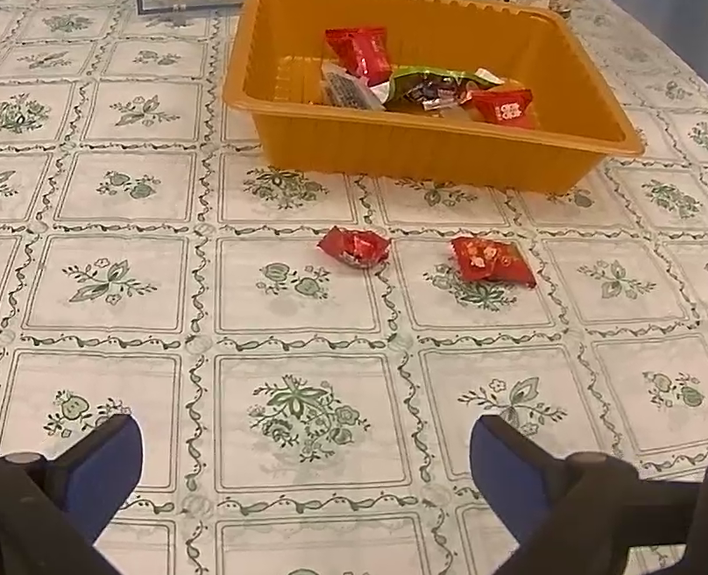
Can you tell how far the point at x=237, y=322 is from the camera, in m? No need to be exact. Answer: 0.33 metres
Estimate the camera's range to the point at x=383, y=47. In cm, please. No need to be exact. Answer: 49 centimetres
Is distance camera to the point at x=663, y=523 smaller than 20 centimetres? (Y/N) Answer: Y
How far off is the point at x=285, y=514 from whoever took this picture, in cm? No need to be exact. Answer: 26 centimetres
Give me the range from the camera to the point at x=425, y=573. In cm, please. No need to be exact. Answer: 24 centimetres
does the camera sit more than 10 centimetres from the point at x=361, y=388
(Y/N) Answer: Y
